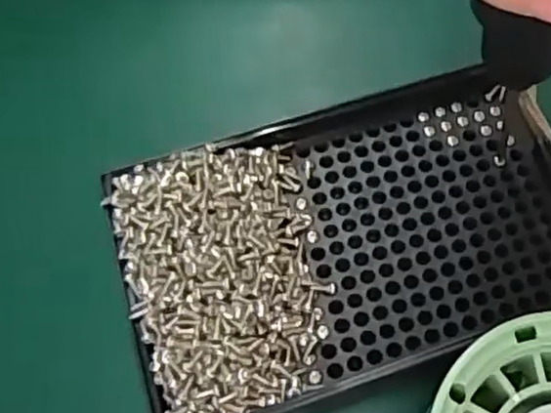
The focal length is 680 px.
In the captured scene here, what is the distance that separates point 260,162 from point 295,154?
0.043ft

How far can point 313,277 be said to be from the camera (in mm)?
211

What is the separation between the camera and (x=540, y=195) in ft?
0.70

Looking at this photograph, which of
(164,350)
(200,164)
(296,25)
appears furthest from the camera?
(296,25)

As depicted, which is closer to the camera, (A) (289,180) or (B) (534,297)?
(B) (534,297)

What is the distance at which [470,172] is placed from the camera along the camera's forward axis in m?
0.22

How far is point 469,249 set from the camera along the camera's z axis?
0.21m

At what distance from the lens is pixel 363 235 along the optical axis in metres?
0.21

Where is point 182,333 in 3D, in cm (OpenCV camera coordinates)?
(-2.4, 3.6, 19.7)

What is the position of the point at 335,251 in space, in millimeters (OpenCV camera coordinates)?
(19, 14, 214)

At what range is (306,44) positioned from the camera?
26.4cm

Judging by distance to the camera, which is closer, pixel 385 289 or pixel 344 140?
pixel 385 289

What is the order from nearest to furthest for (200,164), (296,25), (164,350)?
(164,350) → (200,164) → (296,25)

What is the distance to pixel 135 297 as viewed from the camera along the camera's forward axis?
208mm

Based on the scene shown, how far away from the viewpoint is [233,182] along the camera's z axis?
0.22 meters

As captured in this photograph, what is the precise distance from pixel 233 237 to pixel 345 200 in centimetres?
3.8

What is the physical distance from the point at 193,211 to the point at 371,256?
0.180ft

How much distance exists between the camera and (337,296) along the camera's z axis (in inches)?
8.19

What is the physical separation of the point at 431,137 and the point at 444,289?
0.05 m

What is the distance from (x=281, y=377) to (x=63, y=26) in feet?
0.57

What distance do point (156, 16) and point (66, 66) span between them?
0.04 metres

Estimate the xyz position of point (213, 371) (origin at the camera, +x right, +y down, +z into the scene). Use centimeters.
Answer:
(-1.6, 4.6, 19.2)
